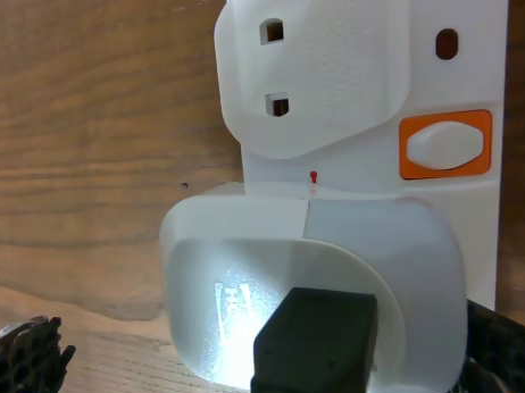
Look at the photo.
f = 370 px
Operator: To push the black USB plug toward the socket, which side of the black USB plug does my hand go on, right or left, from the camera's view?
(A) right (B) left
Robot: B
Operator: To slide the black USB plug horizontally in the image until it touches the orange-rimmed white switch, which way does the black USB plug move, right or left?
(A) left (B) right
Robot: B
Operator: After a horizontal mirror of the image, is the white adapter found to the left or right of the socket?
(A) left (B) right
Robot: B
Operator: Seen from the camera, in which direction would pushing the white adapter sideways never bring it nearer to the orange-rimmed white switch: right or left?
(A) left (B) right
Robot: A
Operator: If this photo were turned upside down, which would then appear higher in it: the black USB plug or the orange-rimmed white switch?
(A) the black USB plug (B) the orange-rimmed white switch
Robot: A
